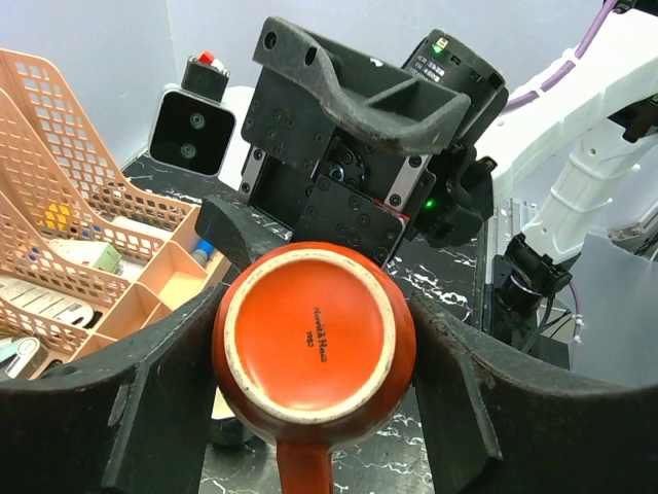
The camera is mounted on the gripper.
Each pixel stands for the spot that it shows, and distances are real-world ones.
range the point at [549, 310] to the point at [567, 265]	0.091 metres
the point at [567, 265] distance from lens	0.545 metres
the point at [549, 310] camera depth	0.602 metres
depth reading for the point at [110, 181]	0.638 metres
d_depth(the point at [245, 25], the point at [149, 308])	0.262 metres
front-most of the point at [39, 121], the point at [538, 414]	the point at [538, 414]
